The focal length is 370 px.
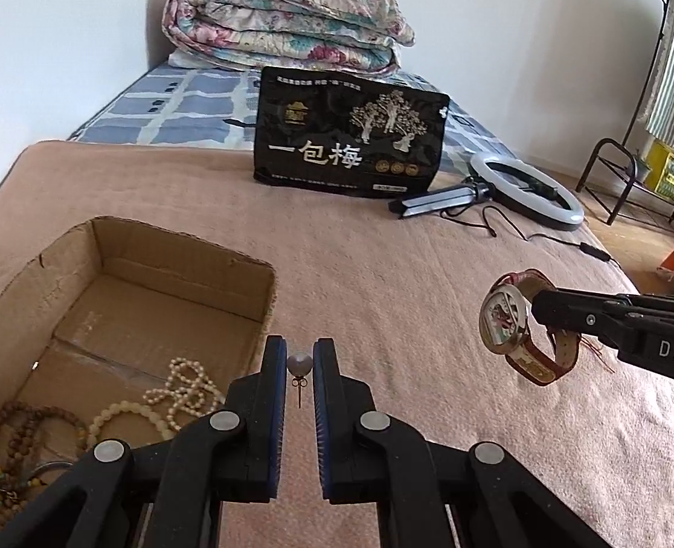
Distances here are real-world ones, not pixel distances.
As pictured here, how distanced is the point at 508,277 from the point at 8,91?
0.582m

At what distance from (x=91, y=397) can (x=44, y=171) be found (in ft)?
1.133

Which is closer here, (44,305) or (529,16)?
(44,305)

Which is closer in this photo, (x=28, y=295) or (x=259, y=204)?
(x=28, y=295)

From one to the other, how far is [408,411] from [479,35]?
1.748 meters

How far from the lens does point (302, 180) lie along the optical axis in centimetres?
46.3

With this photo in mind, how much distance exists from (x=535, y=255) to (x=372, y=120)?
29.4 cm

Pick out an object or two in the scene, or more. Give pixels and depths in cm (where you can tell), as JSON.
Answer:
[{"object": "grey pearl stud earring", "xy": [298, 365]}, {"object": "folded floral quilt", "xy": [289, 25], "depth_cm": 88.6}, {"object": "watch", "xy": [508, 321], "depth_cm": 15.6}, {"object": "pearl strand", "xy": [180, 393]}, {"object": "black printed bag", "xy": [345, 137], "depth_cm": 43.2}]

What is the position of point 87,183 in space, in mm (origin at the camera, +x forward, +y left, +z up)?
(375, 306, 109)

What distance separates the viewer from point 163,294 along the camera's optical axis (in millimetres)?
284

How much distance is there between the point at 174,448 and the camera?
0.062m

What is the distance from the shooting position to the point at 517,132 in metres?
1.751

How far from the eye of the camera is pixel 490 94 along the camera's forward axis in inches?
62.66

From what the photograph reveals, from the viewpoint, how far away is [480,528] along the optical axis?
2.04 inches

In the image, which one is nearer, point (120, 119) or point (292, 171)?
point (292, 171)

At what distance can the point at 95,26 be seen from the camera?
49.1cm

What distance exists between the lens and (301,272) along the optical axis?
1.161 feet

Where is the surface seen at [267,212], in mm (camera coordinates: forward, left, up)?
(414, 79, 70)
